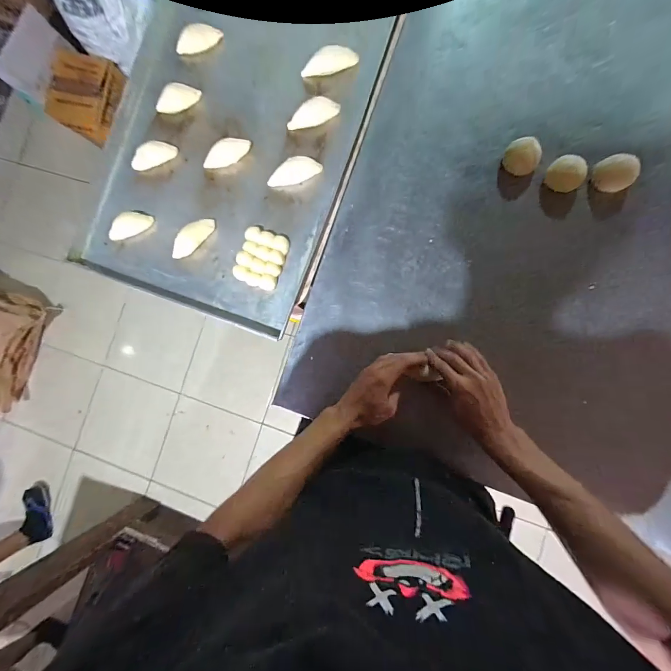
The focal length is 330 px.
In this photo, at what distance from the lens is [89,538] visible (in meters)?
1.125

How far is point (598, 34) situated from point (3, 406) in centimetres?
234.6

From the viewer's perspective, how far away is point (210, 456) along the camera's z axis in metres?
1.461

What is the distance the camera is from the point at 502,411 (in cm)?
44.8

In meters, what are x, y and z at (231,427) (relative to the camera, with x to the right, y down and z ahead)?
(-0.466, 0.414, 1.477)

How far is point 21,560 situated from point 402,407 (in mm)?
1990

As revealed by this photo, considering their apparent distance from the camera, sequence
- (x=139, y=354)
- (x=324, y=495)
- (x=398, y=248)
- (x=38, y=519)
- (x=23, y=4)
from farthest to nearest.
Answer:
1. (x=139, y=354)
2. (x=38, y=519)
3. (x=23, y=4)
4. (x=398, y=248)
5. (x=324, y=495)

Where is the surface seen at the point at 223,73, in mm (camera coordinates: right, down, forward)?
(-211, -494, 625)

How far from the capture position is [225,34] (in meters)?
0.625

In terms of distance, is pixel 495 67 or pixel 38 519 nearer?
pixel 495 67

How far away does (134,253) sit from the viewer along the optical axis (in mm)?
633

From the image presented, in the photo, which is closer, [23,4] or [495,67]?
[495,67]

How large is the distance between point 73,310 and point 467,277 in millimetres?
1880

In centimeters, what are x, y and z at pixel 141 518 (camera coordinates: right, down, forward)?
(-79.0, 74.5, 133.8)

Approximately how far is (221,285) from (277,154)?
263 mm

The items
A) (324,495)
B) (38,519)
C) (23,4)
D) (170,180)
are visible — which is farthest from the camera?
(38,519)

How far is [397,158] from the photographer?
56.4 cm

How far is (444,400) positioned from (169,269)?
0.545 meters

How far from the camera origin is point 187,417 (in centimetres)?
151.2

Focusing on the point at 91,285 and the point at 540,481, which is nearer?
the point at 540,481

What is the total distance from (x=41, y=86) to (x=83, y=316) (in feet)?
3.255

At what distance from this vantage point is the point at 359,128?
0.583 meters

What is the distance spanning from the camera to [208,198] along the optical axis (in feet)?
2.019
